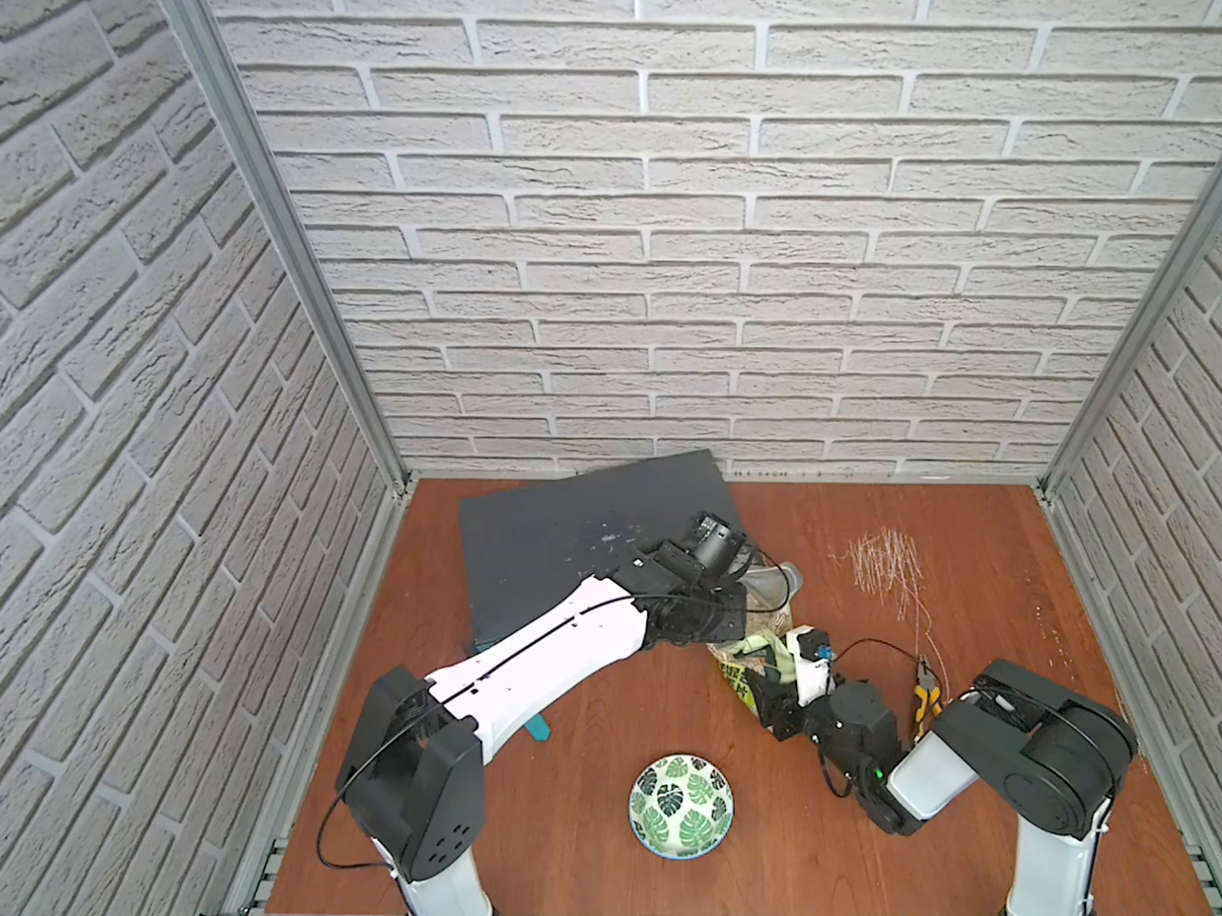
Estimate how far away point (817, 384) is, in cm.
111.8
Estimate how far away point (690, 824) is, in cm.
84.6
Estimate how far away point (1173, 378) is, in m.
0.972
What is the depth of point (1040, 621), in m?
1.048
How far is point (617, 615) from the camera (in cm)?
57.4
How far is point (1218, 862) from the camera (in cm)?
88.0
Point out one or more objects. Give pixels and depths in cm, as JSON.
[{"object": "leaf pattern breakfast bowl", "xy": [681, 806], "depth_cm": 85.8}]
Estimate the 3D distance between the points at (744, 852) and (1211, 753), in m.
0.626
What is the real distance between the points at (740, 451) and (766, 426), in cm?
7.1
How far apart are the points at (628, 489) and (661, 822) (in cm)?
58.2
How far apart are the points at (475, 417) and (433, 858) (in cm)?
84.5
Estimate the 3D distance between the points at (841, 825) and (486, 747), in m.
0.547
